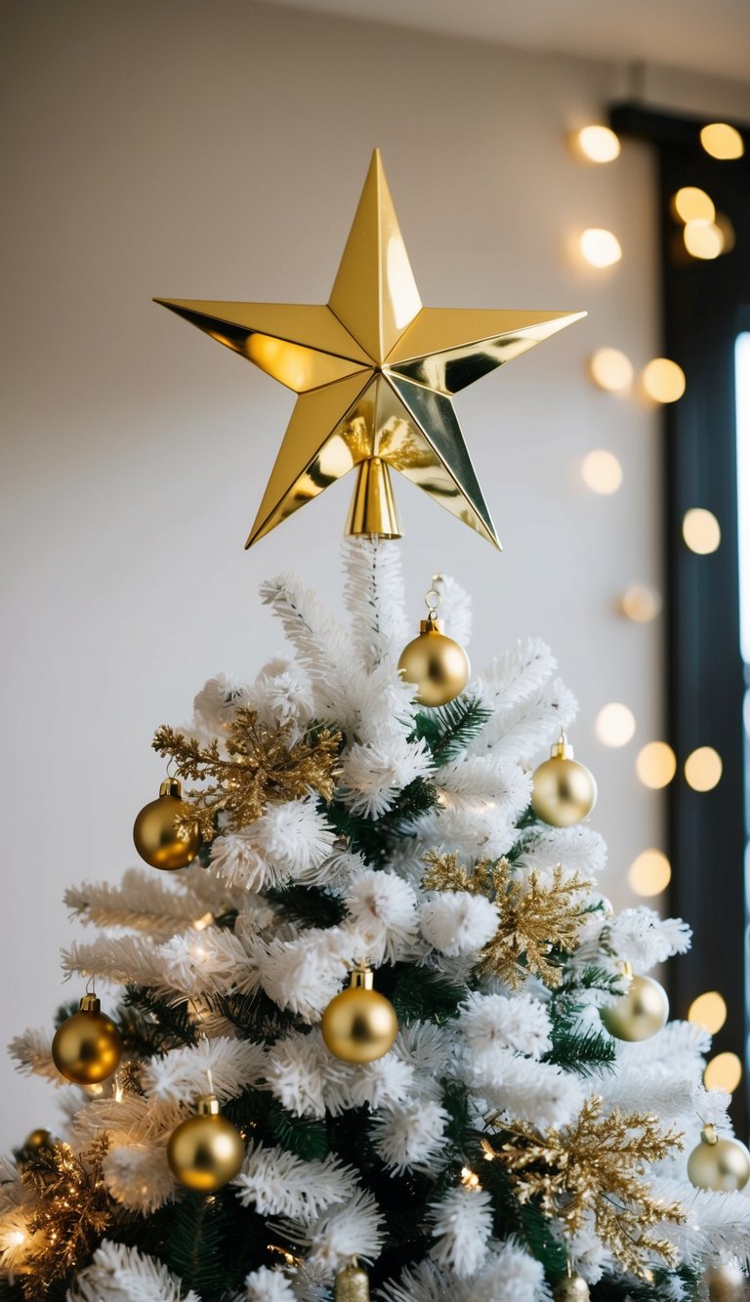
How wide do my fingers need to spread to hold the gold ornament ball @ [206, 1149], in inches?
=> 1.7
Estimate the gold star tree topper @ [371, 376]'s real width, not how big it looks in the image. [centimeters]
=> 26.6
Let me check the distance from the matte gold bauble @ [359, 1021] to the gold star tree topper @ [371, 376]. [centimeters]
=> 42.9
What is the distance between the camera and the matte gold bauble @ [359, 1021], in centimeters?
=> 85.2
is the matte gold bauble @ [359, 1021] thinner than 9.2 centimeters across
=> yes
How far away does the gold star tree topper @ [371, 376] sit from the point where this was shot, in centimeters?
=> 100.7
